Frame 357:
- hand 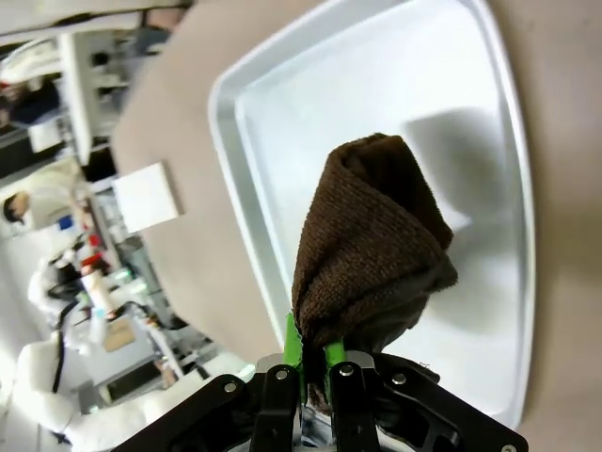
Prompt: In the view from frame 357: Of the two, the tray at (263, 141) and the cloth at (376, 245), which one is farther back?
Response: tray

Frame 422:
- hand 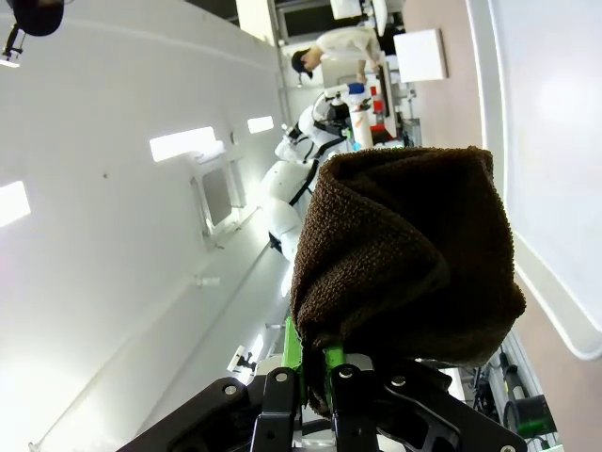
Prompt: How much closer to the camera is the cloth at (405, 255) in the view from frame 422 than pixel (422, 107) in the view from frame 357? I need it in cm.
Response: 8.8

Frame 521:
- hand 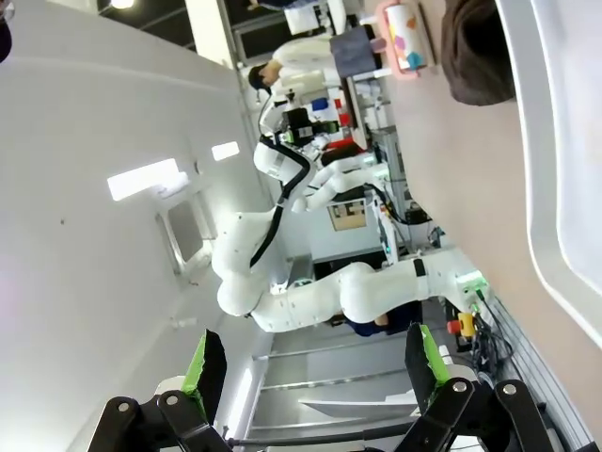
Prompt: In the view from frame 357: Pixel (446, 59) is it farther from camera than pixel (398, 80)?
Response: no

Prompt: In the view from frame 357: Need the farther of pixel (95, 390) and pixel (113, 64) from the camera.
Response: pixel (95, 390)

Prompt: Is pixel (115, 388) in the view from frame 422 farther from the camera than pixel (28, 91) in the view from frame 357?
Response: no

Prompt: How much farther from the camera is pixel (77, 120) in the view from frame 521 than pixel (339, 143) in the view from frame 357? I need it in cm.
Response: 162.8

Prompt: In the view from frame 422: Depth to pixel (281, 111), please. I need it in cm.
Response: 543.0

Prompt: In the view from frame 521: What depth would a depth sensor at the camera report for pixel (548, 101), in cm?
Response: 20.3

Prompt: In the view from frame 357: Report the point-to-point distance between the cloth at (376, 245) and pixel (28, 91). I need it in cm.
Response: 412.0

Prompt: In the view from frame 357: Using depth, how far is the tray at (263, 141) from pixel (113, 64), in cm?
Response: 390.2

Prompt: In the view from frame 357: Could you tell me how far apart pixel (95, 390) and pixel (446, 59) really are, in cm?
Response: 609.2

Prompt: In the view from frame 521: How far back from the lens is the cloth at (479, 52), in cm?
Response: 25.5

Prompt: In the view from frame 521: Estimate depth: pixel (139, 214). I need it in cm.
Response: 246.6

